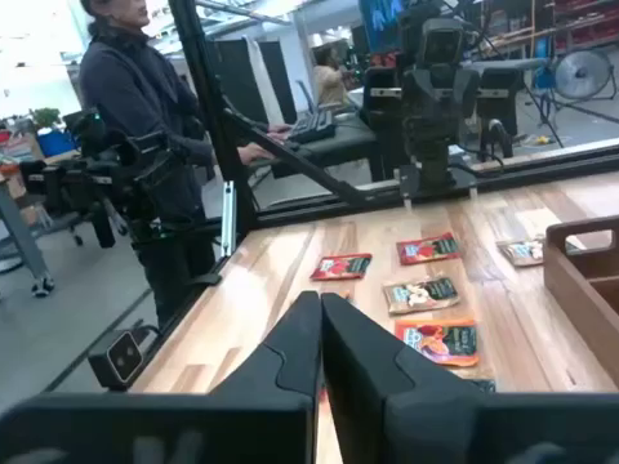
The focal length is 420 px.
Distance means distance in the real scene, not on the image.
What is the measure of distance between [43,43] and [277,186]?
15.119 ft

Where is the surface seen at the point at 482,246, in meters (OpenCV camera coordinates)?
(0.222, 0.019, 0.556)

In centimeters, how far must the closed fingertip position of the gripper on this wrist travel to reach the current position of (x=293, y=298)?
43.8

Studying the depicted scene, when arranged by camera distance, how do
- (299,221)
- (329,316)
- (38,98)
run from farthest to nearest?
(38,98) > (299,221) > (329,316)

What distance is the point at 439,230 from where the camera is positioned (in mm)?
633

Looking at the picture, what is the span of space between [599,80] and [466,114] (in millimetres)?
4748

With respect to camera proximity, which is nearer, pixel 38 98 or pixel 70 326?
pixel 70 326

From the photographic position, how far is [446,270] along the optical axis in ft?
1.712

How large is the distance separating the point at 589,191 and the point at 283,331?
0.693 m

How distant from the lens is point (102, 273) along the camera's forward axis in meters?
3.413

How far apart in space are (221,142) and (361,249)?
33.9 centimetres

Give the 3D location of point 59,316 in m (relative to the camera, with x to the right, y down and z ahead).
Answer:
(-1.751, 0.593, 2.798)

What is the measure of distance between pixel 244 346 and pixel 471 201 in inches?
17.66

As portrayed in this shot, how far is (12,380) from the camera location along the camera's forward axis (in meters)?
2.151

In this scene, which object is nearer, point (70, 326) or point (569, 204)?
point (569, 204)

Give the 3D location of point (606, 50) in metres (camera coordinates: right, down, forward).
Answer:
(2.953, -1.808, 4.387)

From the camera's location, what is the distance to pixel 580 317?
1.189ft

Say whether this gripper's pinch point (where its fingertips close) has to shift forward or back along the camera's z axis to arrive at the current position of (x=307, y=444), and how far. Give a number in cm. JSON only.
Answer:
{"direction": "back", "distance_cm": 6.9}

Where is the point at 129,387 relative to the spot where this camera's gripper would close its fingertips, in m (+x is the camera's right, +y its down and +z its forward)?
(-0.197, 0.149, 0.328)

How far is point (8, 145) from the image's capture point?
3.324 m

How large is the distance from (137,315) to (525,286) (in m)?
2.516

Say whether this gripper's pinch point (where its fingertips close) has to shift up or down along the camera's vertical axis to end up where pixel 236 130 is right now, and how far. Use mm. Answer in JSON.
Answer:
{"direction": "up", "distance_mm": 205}

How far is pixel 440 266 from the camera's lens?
0.535 metres

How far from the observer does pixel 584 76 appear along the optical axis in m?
4.293

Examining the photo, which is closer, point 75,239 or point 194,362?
point 194,362

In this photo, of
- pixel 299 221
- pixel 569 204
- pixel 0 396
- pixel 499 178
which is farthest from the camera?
pixel 0 396

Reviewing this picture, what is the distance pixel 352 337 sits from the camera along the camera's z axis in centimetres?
8.0
